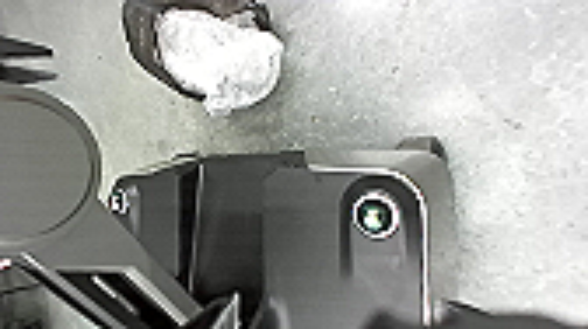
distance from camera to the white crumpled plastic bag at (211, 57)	22.6 inches
